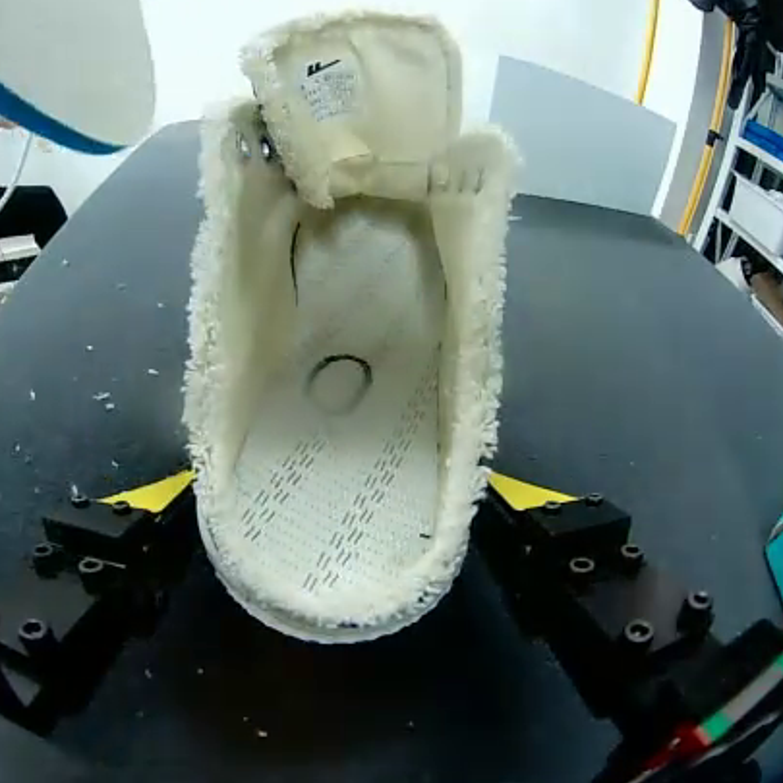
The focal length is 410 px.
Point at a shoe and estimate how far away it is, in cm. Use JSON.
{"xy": [341, 435], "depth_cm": 12.8}
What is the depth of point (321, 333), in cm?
16.8
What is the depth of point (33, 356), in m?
0.159
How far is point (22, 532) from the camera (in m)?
0.094
